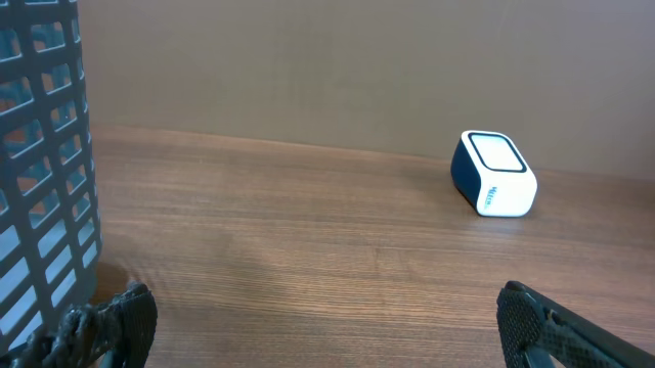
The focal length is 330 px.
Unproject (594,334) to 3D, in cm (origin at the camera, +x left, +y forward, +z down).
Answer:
(-5.5, 6.8, 3.1)

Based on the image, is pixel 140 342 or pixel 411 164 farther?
pixel 411 164

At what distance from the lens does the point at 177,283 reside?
0.309 m

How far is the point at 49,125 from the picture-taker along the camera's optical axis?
0.630ft

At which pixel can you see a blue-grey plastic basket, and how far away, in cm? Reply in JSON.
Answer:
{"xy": [42, 175], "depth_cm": 19.1}

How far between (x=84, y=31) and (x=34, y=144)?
0.466 m

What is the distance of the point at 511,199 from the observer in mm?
464

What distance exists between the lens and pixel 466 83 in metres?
0.572

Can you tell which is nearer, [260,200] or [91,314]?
[91,314]

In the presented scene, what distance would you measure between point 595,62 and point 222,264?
665mm

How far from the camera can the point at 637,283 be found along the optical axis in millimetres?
387

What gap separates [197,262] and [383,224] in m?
0.227

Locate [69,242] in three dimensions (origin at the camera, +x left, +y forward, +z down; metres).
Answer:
(0.178, 0.225, 0.040)

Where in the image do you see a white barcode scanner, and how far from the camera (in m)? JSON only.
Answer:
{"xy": [494, 175], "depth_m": 0.457}

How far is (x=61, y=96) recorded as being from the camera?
200mm

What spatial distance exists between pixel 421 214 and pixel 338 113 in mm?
243

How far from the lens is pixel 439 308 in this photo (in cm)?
32.1

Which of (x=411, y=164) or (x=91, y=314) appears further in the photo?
(x=411, y=164)

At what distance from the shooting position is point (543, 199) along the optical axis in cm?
54.4
